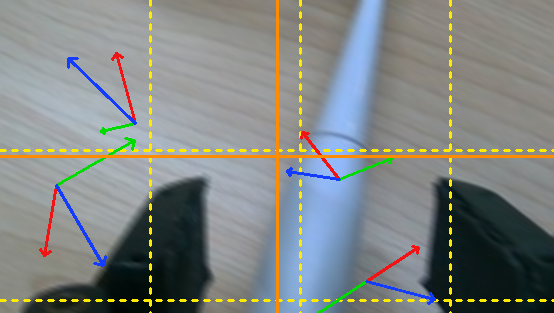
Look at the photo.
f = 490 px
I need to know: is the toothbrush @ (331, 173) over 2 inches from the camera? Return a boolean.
True
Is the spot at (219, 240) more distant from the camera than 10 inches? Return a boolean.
False
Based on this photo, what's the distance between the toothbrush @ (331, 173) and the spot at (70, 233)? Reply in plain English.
Best guess: 3.1 inches.
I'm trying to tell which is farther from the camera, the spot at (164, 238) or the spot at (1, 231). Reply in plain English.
The spot at (1, 231), I'd say.
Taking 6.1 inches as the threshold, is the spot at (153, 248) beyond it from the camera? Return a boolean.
False
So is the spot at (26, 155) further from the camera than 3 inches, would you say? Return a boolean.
True
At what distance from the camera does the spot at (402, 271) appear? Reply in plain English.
Around 5.4 inches.
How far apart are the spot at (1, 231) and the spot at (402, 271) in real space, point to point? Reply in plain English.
Around 4.6 inches.
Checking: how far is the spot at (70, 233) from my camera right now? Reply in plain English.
5.6 inches.
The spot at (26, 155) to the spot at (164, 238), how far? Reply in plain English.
3.8 inches or so.
